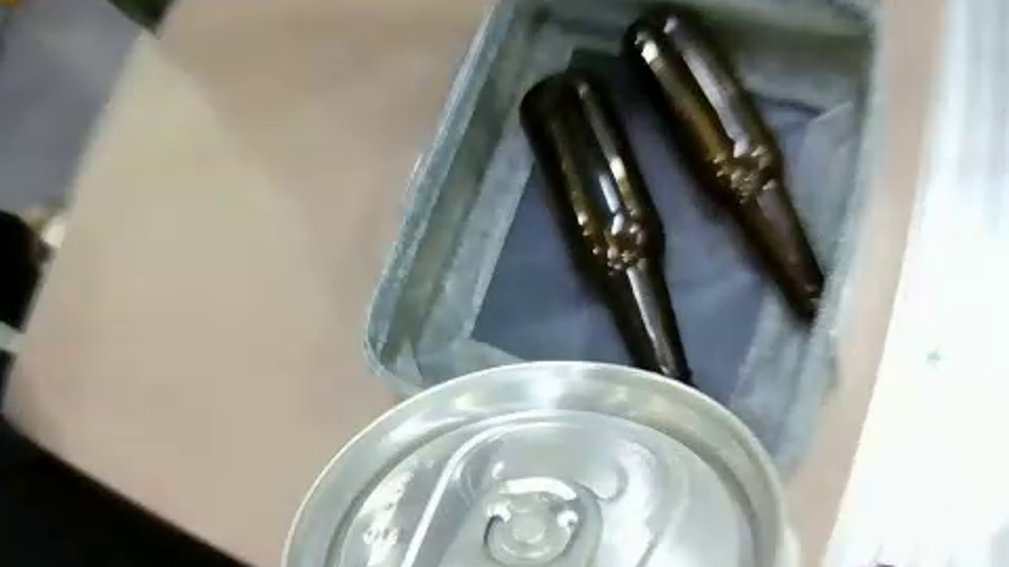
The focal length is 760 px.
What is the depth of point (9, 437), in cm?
53.6
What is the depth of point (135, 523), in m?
0.642
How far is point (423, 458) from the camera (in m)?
0.102
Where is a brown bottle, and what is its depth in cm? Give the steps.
Location: (604, 204)
Edges: (573, 247), (656, 213)
Span in pixels = √((656 - 573)² + (247 - 213)²) = 90 px
Physical span ≈ 5.0 cm
Distance = focal length · physical span / span in pixels = 760 · 5.0 / 90 = 42.2 cm
